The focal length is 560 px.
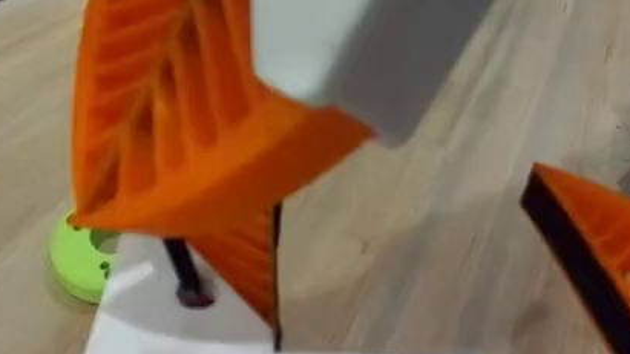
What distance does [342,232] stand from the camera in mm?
401

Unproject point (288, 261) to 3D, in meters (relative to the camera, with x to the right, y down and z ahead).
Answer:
(-0.018, 0.057, 0.377)

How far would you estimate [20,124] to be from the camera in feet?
1.536

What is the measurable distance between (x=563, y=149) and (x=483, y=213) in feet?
0.389

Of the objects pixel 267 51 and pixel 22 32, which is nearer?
pixel 267 51

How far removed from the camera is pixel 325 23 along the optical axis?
0.091m

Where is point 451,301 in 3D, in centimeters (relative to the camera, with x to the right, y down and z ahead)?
(8.6, 7.8, 36.5)

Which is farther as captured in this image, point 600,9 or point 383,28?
point 600,9

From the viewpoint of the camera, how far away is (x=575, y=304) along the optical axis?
14.52 inches

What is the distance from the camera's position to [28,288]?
0.345 metres

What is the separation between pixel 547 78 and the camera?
1.887 ft

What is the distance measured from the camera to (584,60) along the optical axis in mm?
606

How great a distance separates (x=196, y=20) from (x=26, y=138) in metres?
0.399

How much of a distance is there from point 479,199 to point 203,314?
0.354 meters

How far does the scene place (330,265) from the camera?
37.8cm

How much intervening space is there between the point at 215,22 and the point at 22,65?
51.0cm

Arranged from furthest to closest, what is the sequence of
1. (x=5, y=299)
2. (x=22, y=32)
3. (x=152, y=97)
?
(x=22, y=32) → (x=5, y=299) → (x=152, y=97)
